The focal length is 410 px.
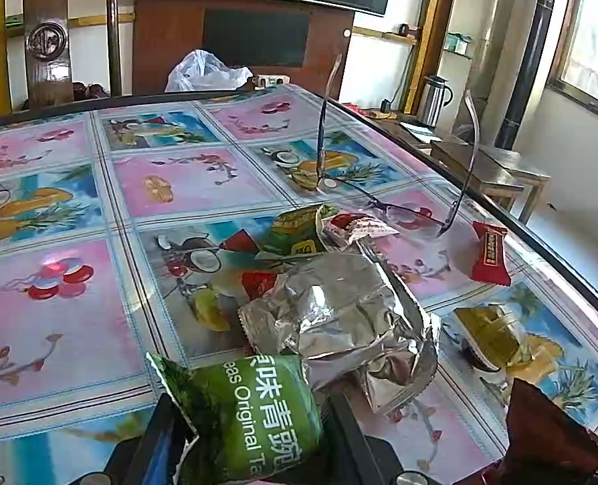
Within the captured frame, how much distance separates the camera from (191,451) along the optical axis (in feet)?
0.301

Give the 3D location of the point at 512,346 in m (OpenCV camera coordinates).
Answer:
(0.136, 0.060, 0.228)

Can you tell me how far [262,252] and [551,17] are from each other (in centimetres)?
288.9

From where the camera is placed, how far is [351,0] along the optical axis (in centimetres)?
167.6

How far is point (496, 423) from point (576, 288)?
8.53 inches

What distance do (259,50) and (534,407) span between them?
1844mm

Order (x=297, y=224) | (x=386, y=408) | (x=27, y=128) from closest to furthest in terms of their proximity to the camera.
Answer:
(x=386, y=408), (x=297, y=224), (x=27, y=128)

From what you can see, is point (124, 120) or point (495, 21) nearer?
point (124, 120)

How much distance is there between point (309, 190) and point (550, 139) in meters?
2.948

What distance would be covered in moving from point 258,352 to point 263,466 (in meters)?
0.114

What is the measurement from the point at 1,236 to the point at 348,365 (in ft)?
0.892

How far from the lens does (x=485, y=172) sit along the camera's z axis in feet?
4.964

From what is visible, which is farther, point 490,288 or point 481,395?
point 490,288

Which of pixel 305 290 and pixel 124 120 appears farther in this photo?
pixel 124 120

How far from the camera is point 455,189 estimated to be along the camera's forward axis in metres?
0.437

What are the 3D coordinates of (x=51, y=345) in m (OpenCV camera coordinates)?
(-0.136, 0.054, 0.192)

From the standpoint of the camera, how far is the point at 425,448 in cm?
18.6

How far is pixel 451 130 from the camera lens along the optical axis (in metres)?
2.566

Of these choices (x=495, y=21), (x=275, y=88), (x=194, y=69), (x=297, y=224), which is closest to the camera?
(x=297, y=224)

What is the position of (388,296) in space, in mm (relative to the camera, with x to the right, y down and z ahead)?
(47, 28, 213)

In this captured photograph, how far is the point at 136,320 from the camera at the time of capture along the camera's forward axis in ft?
0.721

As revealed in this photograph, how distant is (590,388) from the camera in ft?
0.776

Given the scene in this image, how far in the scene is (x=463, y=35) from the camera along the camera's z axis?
225.7cm
